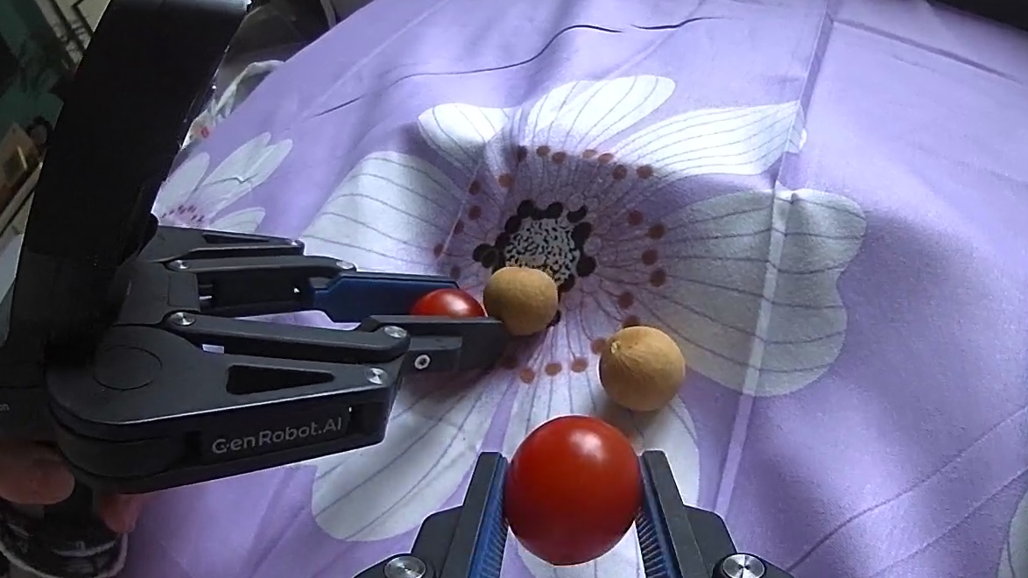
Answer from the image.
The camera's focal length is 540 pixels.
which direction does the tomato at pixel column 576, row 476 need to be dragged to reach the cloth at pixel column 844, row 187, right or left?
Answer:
right
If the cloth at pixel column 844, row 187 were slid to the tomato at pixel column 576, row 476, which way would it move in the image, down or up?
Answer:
down
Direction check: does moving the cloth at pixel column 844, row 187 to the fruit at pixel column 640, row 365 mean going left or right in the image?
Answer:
left
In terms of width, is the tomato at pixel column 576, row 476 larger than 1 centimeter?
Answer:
yes
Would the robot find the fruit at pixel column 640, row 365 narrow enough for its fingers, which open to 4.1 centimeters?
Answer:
yes
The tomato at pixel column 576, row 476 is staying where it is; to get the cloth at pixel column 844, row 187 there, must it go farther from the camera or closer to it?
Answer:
closer
